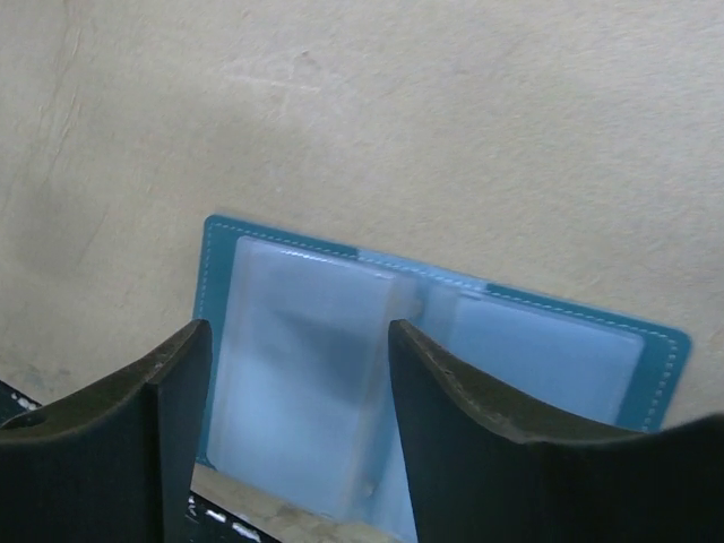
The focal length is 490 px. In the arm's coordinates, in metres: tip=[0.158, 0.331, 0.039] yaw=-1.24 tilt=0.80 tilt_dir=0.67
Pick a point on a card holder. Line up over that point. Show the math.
Card holder: pixel (300, 294)
Where the gripper would land: (324, 311)
Gap right in the picture: about -0.009 m
Gap up in the picture: about 0.005 m
Picture right, in the arm's axes = (cos(yaw), sin(yaw)) = (cos(-1.24), sin(-1.24)) = (0.325, -0.946)
Picture up, in the arm's axes = (-sin(yaw), cos(yaw)) = (0.946, 0.325)
Move = gap right * picture right + gap up * picture up = -0.009 * (0.325, -0.946) + 0.005 * (0.946, 0.325) = (0.002, 0.010) m
Target = tip + move = (0.158, 0.331) + (0.002, 0.010) = (0.160, 0.341) m
Length of the move = sqrt(0.002^2 + 0.010^2) = 0.010 m
Lined up before moving (within 0.02 m)? 0.010 < 0.02, so yes
